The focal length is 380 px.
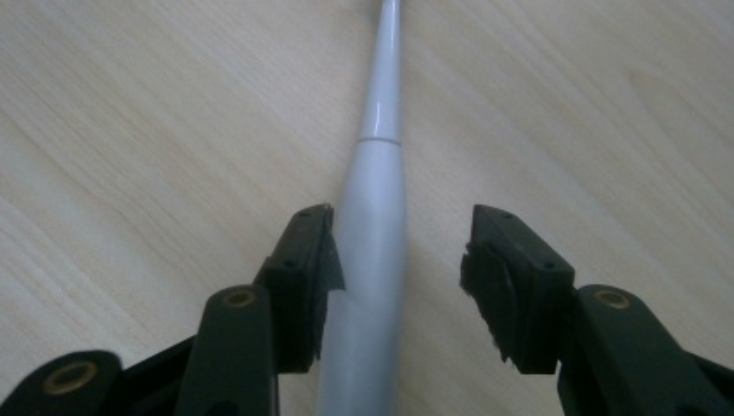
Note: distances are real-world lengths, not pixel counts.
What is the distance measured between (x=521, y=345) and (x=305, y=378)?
0.09 m

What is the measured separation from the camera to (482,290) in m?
0.09

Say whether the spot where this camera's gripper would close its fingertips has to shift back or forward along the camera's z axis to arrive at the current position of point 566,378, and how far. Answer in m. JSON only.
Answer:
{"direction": "back", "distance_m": 0.043}

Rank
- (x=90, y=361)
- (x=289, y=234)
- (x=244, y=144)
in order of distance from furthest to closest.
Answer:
1. (x=244, y=144)
2. (x=289, y=234)
3. (x=90, y=361)

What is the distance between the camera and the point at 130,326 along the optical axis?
136mm

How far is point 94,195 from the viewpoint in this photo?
0.14 m

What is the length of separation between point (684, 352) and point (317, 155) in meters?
0.12

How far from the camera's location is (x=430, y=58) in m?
0.15

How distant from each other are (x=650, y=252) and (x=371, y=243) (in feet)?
0.38

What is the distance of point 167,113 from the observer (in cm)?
14.5

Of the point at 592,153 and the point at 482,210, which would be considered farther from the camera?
the point at 592,153

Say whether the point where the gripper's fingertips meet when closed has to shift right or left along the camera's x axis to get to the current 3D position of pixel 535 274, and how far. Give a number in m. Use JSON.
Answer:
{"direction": "right", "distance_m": 0.023}

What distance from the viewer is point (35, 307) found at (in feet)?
0.44

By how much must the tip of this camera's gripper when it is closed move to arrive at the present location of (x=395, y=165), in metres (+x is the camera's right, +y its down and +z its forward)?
(0.002, -0.022, 0.023)

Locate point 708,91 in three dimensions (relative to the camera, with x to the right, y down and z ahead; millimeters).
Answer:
(147, -50, 160)

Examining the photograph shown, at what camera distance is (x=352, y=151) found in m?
0.15

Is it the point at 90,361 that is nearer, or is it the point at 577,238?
the point at 90,361

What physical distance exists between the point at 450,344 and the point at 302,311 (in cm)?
8.9

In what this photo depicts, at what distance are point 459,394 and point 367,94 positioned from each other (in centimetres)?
11.8

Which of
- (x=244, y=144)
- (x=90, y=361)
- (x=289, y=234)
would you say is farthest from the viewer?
(x=244, y=144)

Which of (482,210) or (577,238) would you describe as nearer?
(482,210)

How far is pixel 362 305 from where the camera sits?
4.29 inches

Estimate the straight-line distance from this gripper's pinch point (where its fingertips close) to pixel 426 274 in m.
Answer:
0.04

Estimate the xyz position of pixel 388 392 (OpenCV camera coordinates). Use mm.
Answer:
(7, 56, 114)

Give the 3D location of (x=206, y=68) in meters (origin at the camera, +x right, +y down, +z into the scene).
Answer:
(-0.063, -0.055, 0.148)

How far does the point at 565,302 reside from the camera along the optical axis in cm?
7.1

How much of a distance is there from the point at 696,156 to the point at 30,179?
26.5cm
